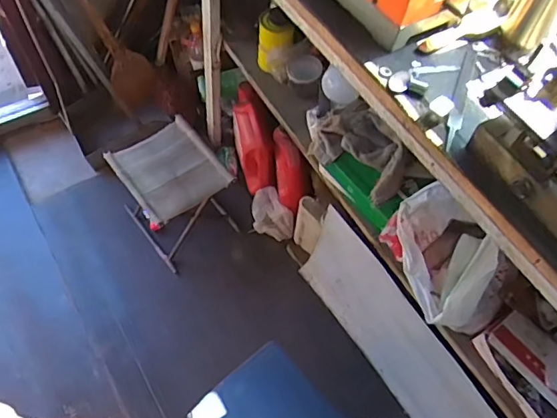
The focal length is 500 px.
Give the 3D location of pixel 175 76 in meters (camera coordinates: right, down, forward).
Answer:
(-0.298, -0.385, 1.466)

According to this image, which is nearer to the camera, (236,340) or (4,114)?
(236,340)

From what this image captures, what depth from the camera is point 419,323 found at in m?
1.011

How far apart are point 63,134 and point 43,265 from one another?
384mm

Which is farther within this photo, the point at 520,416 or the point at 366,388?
the point at 366,388

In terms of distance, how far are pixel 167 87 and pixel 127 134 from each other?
0.189m

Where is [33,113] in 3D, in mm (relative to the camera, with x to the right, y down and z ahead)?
(-711, -278, 1467)

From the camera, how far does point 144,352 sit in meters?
1.276

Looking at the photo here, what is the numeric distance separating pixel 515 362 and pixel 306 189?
25.16 inches

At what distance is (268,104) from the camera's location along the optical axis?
45.68 inches

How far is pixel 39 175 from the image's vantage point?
1437mm

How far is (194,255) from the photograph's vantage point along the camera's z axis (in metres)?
1.367

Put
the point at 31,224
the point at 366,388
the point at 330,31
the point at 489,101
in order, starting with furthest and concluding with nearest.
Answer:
1. the point at 31,224
2. the point at 366,388
3. the point at 330,31
4. the point at 489,101

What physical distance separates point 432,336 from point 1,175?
4.026 feet

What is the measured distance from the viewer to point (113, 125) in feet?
4.739

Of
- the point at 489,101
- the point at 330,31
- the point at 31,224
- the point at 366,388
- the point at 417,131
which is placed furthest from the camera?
the point at 31,224

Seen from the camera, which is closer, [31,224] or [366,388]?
[366,388]

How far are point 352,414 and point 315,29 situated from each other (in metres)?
0.884

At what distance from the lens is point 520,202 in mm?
611

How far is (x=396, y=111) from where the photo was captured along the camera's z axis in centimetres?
72.1

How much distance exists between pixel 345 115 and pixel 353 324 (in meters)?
0.557

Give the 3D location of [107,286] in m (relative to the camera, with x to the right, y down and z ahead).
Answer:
(-0.449, 0.203, 1.328)

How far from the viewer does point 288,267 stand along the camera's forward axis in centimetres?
137.8
